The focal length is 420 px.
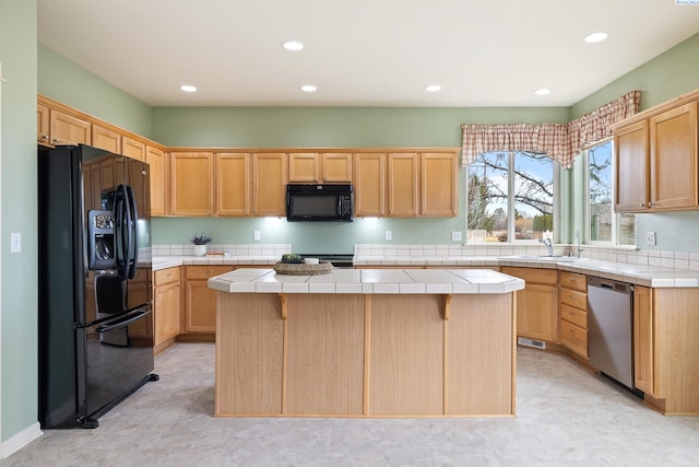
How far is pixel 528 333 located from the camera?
165 inches

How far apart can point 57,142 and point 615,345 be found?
4252 mm

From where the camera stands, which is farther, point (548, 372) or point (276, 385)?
point (548, 372)

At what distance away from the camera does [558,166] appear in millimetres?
5004

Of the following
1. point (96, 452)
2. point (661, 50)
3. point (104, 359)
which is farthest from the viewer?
point (661, 50)

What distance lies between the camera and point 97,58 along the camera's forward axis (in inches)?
141

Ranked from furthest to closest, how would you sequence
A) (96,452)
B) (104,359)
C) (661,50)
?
(661,50)
(104,359)
(96,452)

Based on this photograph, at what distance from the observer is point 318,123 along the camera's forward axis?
16.4ft

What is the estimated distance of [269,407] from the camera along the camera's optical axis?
104 inches

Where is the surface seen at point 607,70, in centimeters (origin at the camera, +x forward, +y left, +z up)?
(383, -234, 148)

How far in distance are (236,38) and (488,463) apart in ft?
10.7

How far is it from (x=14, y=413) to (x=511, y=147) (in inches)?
194

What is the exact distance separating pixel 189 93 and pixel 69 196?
7.90 feet

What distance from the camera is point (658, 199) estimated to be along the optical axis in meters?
3.03

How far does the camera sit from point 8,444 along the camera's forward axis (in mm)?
2227

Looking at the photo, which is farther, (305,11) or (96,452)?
(305,11)

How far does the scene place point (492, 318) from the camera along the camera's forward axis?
8.57 ft

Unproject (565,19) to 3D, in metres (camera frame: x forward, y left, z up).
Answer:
(2.90, -1.48, 1.47)

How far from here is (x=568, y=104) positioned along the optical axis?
15.9 ft

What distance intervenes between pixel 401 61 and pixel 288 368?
2668 mm

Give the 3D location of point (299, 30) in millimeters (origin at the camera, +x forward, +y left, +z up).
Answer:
(3080, 362, 1482)

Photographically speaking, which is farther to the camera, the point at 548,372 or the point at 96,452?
the point at 548,372

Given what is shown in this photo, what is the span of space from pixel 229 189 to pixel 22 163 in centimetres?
245
